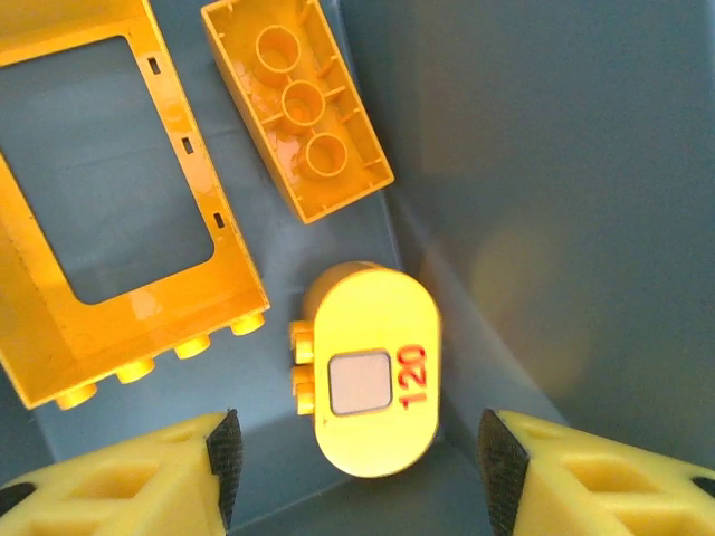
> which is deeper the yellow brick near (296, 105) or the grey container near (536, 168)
Looks like the yellow brick.
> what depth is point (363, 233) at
Close to 160 mm.
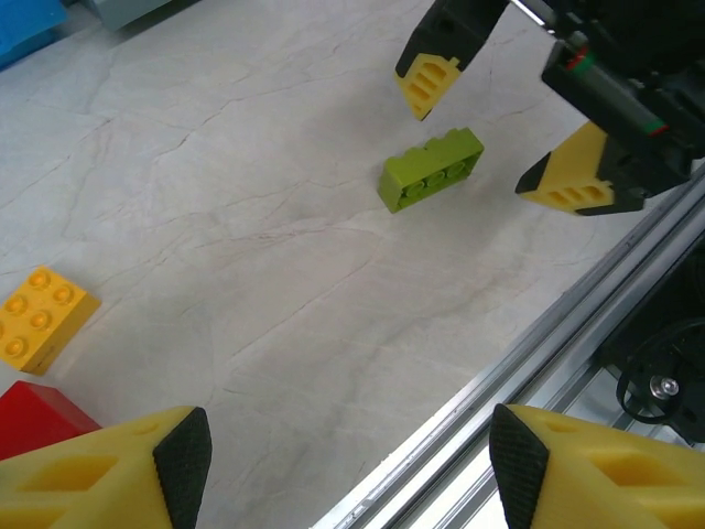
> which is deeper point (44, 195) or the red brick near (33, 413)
Looks like point (44, 195).
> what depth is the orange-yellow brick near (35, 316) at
Close to 218 mm.
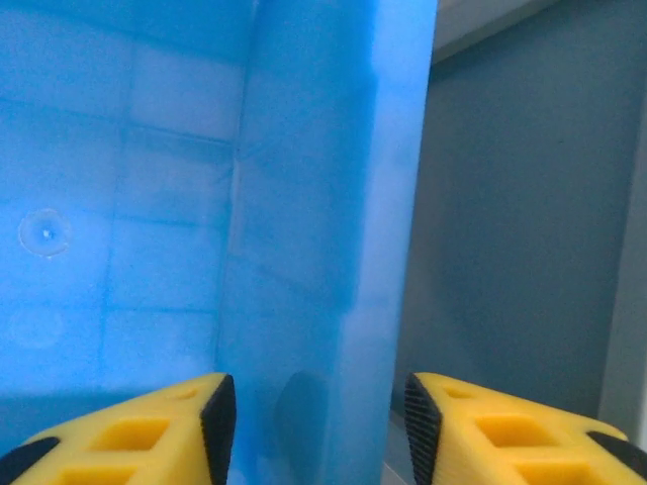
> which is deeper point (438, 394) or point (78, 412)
Looks like point (78, 412).
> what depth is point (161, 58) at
Close to 151 mm.
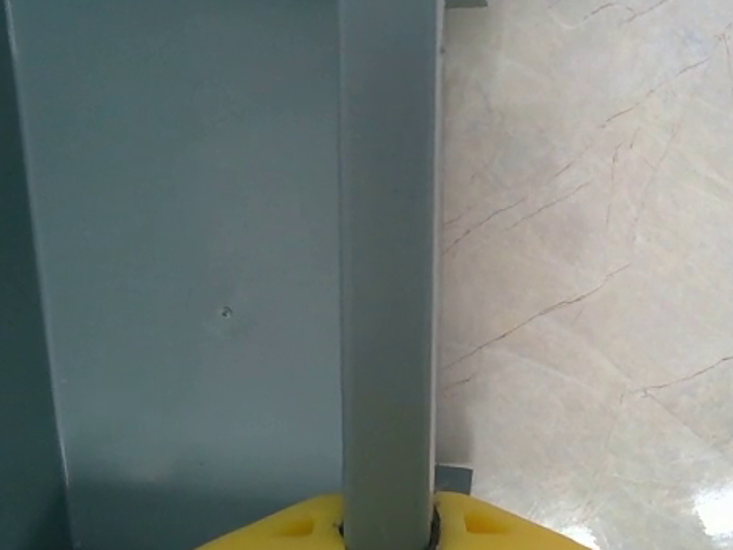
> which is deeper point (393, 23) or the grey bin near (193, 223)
Looks like the grey bin near (193, 223).
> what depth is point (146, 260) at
Close to 197 mm.
